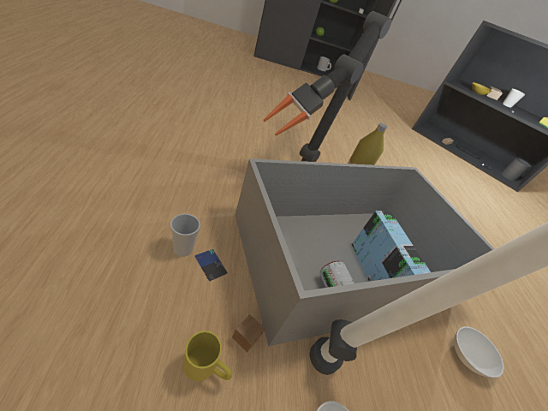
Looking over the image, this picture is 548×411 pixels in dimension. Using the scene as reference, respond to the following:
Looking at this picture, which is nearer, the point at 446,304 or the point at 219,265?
the point at 446,304

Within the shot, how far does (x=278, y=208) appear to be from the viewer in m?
0.902

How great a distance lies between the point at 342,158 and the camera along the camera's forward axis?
1333 mm

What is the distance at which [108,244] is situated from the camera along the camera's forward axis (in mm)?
701

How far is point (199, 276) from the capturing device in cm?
70.3

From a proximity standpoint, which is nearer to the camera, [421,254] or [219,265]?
[219,265]

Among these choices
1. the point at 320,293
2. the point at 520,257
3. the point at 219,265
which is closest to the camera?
the point at 520,257

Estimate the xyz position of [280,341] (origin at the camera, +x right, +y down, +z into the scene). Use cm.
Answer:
(1.4, 30.2, 62.4)

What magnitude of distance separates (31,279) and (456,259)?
107.8 cm

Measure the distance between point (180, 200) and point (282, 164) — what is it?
34.3 cm

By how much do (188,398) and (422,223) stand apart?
32.51 inches

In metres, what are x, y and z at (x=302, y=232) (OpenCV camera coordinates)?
(0.093, 0.087, 0.908)

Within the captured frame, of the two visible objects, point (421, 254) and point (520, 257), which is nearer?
point (520, 257)

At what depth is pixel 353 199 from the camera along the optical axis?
3.223 ft

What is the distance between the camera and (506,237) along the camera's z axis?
1.221 metres

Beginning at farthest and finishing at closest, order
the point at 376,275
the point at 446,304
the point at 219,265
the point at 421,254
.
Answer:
the point at 421,254 > the point at 376,275 > the point at 219,265 > the point at 446,304

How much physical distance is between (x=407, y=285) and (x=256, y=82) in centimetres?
152.1

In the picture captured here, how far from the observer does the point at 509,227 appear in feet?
4.233

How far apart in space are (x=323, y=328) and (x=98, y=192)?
71.4 cm

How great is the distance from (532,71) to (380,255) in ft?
5.544

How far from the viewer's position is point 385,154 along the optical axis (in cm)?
149.3

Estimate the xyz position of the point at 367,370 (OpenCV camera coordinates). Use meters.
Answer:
(0.216, 0.380, 0.649)

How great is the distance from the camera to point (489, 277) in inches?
13.99
